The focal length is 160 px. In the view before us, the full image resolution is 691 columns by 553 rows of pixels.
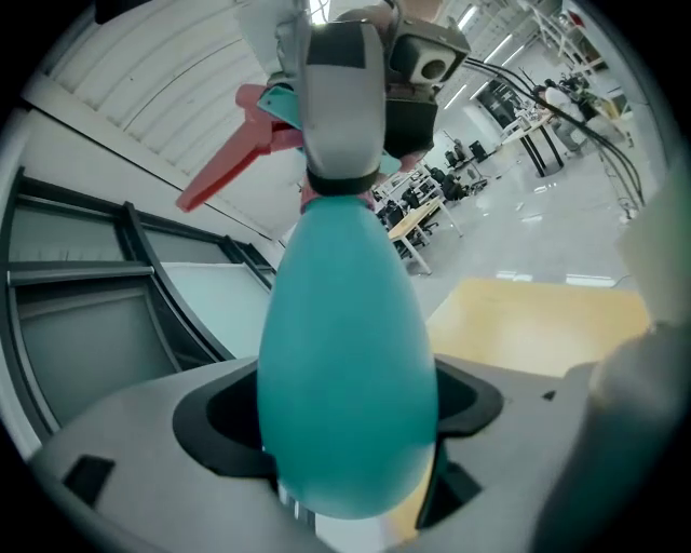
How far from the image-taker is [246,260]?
247.4cm

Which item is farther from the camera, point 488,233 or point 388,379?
point 488,233

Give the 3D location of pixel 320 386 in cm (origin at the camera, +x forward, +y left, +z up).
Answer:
(5.0, 0.8, -3.9)

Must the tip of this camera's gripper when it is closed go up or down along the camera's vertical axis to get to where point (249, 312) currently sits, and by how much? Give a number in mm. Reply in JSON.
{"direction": "down", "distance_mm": 360}

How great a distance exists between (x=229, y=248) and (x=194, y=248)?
84.6cm

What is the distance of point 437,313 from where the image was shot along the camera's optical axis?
53.3 centimetres

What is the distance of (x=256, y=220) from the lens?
11.027ft

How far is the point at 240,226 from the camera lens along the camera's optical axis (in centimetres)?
262.7

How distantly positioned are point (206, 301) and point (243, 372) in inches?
62.34

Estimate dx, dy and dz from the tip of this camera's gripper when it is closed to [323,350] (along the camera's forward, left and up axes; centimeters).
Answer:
(-5.5, 1.5, 2.7)

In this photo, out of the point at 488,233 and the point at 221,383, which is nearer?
the point at 221,383

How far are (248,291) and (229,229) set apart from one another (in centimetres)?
129.0

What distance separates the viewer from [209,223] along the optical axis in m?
1.87

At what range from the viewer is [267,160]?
6.953 feet

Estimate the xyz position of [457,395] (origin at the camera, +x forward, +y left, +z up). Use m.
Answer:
(0.053, -0.050, -0.053)

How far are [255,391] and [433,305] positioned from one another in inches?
79.74

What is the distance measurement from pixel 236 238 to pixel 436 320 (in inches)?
135.98

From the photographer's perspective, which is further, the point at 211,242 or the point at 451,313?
the point at 211,242

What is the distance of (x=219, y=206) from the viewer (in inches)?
75.87

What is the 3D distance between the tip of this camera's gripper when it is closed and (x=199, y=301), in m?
1.54

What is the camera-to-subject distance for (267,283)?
8.310ft

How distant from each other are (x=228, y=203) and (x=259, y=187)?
0.64 metres

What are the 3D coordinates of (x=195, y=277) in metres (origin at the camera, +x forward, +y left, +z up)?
(1.217, 1.388, -0.013)

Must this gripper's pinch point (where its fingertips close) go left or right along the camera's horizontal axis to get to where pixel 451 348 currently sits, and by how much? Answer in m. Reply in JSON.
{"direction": "right", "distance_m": 0.290}

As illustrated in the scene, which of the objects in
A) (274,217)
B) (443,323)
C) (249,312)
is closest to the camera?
(443,323)

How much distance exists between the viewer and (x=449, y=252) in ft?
7.63

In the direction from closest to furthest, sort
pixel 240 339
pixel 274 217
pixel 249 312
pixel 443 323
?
pixel 443 323
pixel 240 339
pixel 249 312
pixel 274 217
